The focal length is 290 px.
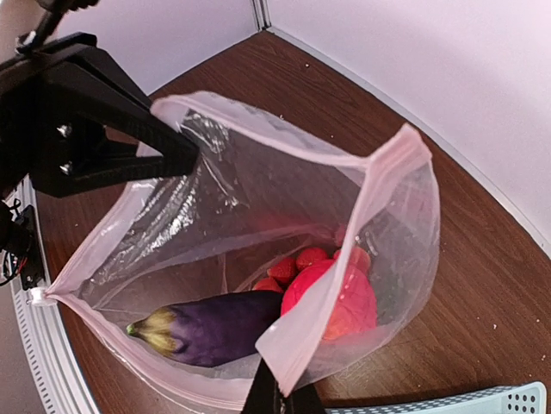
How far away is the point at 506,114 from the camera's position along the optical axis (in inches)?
12.46

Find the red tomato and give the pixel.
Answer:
[340, 297]

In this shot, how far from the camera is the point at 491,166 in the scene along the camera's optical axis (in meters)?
0.398

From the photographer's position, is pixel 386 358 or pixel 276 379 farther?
pixel 386 358

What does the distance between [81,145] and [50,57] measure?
0.152ft

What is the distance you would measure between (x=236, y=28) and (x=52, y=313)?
769mm

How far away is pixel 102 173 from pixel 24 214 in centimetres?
60.7

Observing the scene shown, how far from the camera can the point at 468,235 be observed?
36.8cm

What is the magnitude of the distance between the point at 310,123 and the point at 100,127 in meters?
0.403

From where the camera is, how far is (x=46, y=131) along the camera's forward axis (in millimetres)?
96

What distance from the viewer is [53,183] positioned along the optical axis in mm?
115

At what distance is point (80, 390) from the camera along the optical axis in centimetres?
32.3

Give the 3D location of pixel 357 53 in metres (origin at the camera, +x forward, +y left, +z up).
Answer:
(0.509, -0.153, 0.299)

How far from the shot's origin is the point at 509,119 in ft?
1.040

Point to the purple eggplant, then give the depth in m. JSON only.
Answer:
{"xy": [216, 328], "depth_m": 0.163}

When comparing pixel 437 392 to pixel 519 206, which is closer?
pixel 437 392

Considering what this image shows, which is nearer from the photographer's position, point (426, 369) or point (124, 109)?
point (124, 109)

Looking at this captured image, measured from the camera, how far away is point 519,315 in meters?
0.302

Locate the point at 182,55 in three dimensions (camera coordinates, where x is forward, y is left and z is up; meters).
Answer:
(0.627, 0.240, 0.366)
